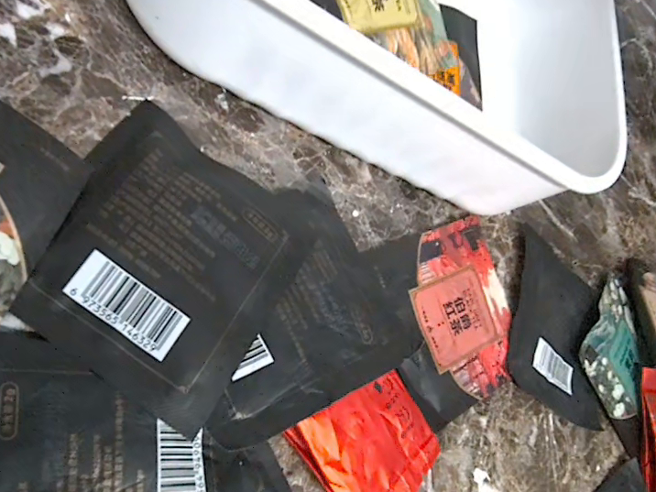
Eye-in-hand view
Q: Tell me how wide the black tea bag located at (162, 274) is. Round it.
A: I'd put it at 7 cm.
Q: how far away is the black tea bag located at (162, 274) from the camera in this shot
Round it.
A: 20 cm.
